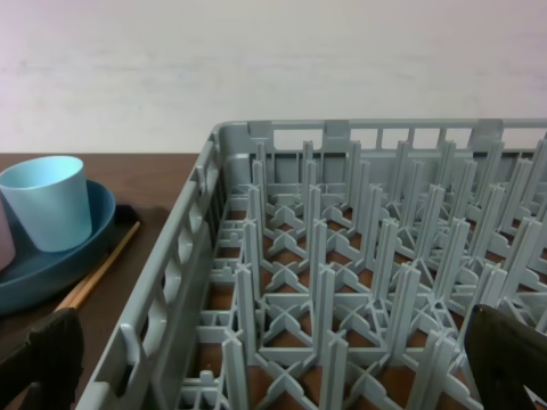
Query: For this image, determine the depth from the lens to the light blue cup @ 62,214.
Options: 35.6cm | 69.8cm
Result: 35.6cm
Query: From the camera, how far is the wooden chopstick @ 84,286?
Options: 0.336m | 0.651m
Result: 0.336m
